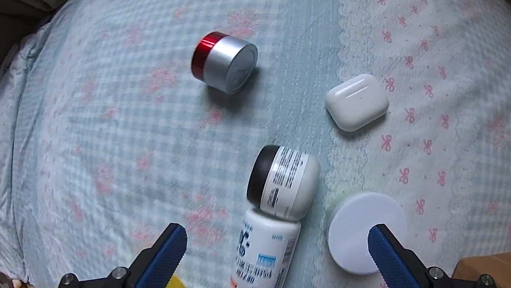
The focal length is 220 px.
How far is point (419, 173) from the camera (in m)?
0.180
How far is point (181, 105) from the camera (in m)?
0.210
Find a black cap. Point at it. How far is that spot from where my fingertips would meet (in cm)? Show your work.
Where the fingertips would meet: pixel (277, 224), depth ≈ 12.9 cm
Black cap: pixel (258, 177), depth ≈ 15.5 cm
Forward = object depth - fingertip depth = 15.5 - 12.9 = 2.6 cm
Right of the fingertips ≈ -1.3 cm
Down from the fingertips ≈ -2.7 cm
Straight-line distance = √(forward² + right² + down²) = √(2.6² + (-1.3)² + (-2.7)²) = 4.0 cm
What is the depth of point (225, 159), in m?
0.204
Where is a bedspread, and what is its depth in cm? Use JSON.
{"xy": [121, 145], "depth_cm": 21.9}
